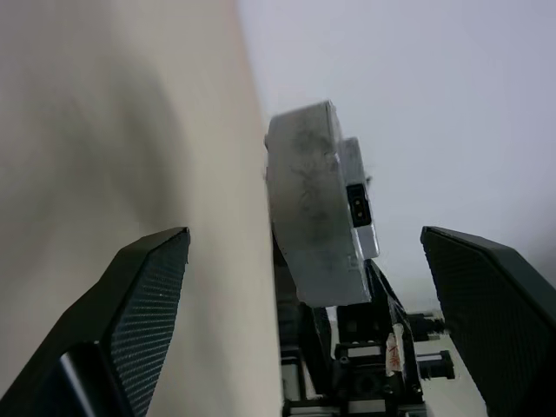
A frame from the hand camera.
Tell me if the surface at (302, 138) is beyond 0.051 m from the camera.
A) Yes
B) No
A)
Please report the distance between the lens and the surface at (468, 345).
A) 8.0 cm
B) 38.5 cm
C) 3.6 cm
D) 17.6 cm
A)
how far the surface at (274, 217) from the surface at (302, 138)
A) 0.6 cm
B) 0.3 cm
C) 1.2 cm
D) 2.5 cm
D)
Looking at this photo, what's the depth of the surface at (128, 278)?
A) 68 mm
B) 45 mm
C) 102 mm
A)
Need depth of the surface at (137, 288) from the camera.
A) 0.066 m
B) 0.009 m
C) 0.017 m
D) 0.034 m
A)
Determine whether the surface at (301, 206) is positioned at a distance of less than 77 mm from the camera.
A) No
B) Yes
A)
